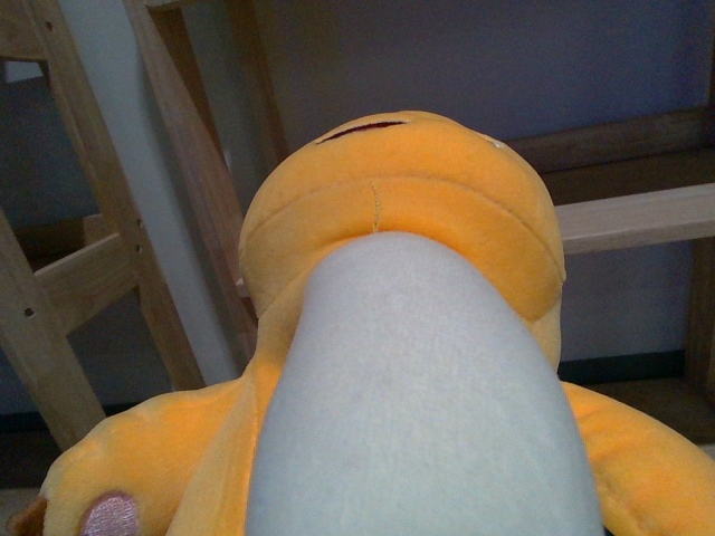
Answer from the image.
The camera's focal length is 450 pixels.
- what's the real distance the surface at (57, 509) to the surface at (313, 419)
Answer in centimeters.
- I'd say 8.5 cm.
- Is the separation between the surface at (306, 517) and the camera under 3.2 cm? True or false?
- False.
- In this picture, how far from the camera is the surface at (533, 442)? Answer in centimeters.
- It's 7.2 cm away.
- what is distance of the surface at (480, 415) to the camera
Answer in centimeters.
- Approximately 7.1 cm.
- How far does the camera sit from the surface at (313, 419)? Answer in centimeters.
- The surface at (313, 419) sits about 7.5 cm away.
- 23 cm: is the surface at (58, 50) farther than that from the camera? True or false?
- True.
